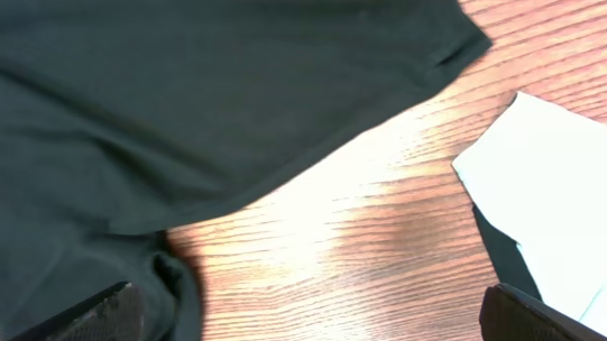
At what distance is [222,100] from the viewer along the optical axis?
29.9 cm

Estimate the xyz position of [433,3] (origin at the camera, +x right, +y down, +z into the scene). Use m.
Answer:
(0.098, -0.125, 0.269)

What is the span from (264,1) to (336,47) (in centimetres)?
6.8

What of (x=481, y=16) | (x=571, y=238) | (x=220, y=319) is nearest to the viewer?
(x=571, y=238)

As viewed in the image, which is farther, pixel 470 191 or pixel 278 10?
pixel 278 10

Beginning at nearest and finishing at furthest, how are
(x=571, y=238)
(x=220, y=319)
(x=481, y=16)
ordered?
(x=571, y=238)
(x=481, y=16)
(x=220, y=319)

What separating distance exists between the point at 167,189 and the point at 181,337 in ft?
0.41

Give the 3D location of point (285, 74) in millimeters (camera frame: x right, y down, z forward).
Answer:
(-14, -77, 291)

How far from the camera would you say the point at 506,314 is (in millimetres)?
83

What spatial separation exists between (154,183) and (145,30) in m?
0.13

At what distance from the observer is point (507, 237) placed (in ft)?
0.85

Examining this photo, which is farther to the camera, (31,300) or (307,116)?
(31,300)

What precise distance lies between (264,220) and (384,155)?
110mm

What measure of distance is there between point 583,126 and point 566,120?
1.2 centimetres

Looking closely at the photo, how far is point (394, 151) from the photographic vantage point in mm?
279

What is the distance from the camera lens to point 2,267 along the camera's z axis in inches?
13.32

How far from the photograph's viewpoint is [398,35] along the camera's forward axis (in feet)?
0.90

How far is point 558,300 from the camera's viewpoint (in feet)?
0.80

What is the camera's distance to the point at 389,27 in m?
0.27

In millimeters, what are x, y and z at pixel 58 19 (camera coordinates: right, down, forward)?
(-212, -131, 316)

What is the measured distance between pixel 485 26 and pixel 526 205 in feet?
0.44

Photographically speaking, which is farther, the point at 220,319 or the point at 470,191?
the point at 220,319

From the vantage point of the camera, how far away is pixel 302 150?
0.963 feet
